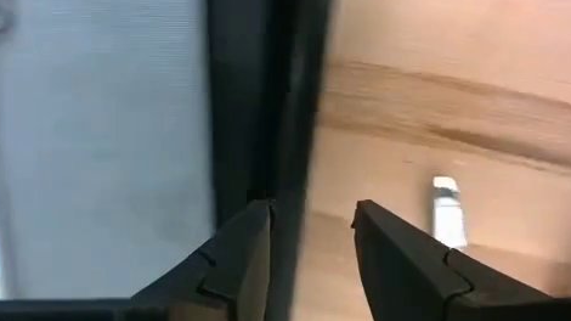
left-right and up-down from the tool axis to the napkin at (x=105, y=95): left by 7.5 cm; up by 2.6 cm
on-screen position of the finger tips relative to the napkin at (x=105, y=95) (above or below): below
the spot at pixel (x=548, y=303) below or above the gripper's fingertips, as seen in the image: below
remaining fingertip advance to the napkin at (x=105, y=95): 4.3 cm
